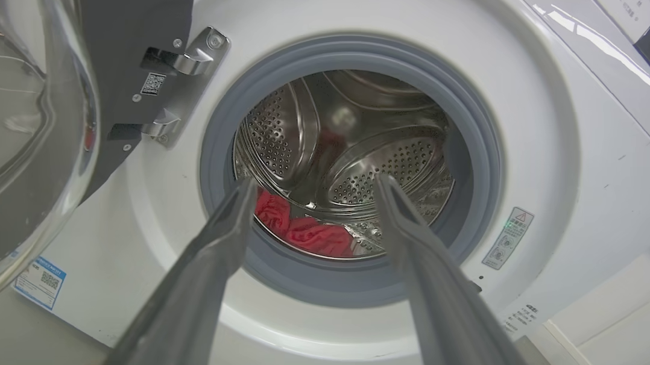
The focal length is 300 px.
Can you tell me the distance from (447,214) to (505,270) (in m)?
0.10

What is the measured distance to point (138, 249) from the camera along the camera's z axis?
1.267ft

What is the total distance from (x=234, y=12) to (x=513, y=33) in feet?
0.85

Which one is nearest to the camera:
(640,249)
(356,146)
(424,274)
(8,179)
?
(424,274)

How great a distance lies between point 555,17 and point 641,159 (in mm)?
175

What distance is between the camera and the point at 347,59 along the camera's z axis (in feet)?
0.94

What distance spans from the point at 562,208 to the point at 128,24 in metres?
0.44

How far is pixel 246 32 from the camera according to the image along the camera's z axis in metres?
0.28

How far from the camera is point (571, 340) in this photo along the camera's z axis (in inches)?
65.83

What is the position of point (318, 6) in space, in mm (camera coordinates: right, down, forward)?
(-6, -165, 269)

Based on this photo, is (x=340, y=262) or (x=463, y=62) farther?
(x=340, y=262)

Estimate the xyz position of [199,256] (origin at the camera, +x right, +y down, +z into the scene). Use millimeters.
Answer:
(-32, 19, 77)

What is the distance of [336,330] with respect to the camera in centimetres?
44.7

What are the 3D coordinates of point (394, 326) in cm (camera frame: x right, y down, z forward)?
(9.7, 20.4, 43.3)

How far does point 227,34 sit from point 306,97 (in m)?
0.40

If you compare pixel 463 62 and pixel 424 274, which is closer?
pixel 424 274

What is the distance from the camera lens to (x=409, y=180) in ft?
2.53

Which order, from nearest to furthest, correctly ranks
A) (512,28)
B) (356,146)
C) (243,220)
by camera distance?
(243,220), (512,28), (356,146)

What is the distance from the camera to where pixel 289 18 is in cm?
27.6

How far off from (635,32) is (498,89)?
4.77 inches

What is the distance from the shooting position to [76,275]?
42.0cm

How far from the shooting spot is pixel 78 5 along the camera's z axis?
0.16 metres

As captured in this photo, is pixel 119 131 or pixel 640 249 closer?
pixel 119 131
